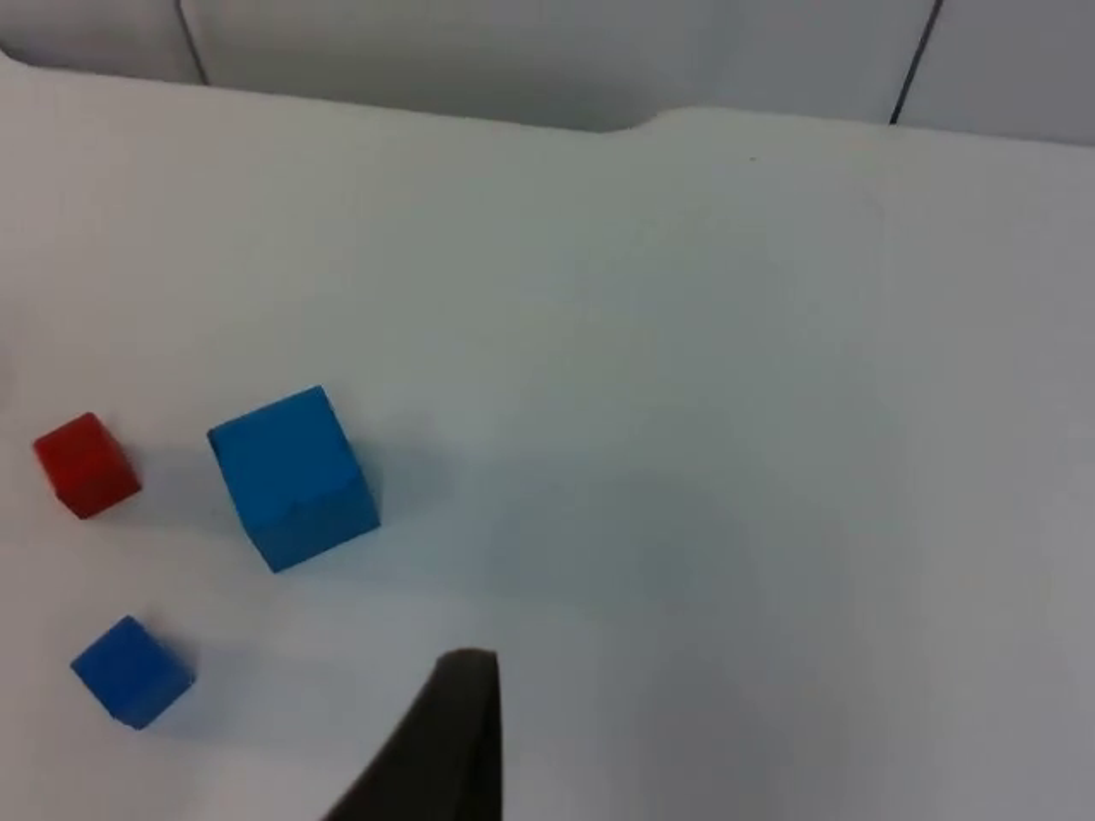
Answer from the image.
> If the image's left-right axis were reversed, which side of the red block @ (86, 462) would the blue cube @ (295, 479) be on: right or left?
Left.
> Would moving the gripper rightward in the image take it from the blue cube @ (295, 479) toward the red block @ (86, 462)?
No.
